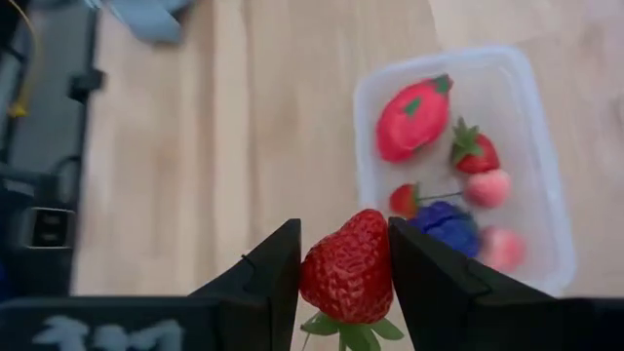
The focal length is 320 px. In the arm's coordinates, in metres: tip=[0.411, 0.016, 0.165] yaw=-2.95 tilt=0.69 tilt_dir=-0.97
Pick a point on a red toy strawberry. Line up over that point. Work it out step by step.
Red toy strawberry: pixel (346, 265)
Spot straight below the gripper: (343, 230)
Offset right in the image ≈ 0.005 m
Offset up in the image ≈ -0.012 m
Image right, in the arm's axes = (cos(yaw), sin(yaw)) = (cos(-2.95), sin(-2.95)) = (-0.982, -0.190)
Image up, in the arm's axes = (-sin(yaw), cos(yaw)) = (0.190, -0.982)
Move = offset right × image right + offset up × image up = 0.005 × (-0.982, -0.190) + (-0.012) × (0.190, -0.982) = (-0.007, 0.011) m
Goal = tip + move = (0.411, 0.016) + (-0.007, 0.011) = (0.404, 0.027) m
Length of the move = √((-0.007)² + 0.011²) = 0.013 m
Lined up already (within 0.02 m)? 0.013 < 0.02, so yes
